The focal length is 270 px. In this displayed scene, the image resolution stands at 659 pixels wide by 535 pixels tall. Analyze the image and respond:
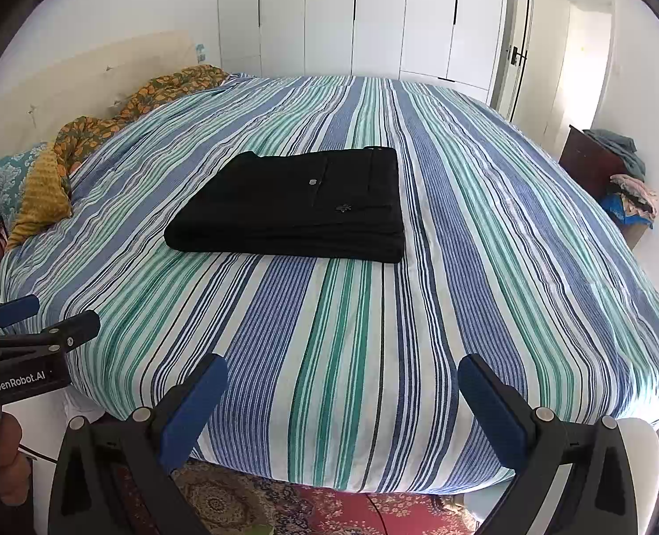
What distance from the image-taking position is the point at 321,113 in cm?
68.7

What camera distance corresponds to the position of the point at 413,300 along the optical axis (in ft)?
0.80

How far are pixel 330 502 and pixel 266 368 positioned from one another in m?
0.49

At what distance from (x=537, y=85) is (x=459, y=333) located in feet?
9.72

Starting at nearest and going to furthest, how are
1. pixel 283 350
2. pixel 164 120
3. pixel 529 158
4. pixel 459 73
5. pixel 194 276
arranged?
pixel 283 350
pixel 194 276
pixel 529 158
pixel 164 120
pixel 459 73

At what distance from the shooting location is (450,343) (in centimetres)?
20.3

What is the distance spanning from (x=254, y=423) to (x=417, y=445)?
0.378 feet

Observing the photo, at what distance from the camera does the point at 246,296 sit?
0.25 meters

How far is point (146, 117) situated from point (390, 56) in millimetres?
1838

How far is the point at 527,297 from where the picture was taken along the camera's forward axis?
242 millimetres

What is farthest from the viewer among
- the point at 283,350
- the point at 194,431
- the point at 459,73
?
the point at 459,73

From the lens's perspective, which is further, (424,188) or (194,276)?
(424,188)

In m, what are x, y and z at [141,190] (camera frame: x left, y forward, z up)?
(0.382, 0.438, 0.158)

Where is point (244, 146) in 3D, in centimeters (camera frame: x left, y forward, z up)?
(19.1, 54.1, 27.0)

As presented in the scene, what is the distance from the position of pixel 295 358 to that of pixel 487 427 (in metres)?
0.15

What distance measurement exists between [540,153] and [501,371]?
82.2 cm

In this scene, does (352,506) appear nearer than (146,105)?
Yes

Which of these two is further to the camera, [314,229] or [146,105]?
[146,105]

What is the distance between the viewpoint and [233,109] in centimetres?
79.9

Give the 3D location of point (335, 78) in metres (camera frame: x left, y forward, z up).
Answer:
(-0.022, 1.224, 1.035)

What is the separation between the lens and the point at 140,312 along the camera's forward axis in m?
0.23

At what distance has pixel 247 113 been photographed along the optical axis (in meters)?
0.76

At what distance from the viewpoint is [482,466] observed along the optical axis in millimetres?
143
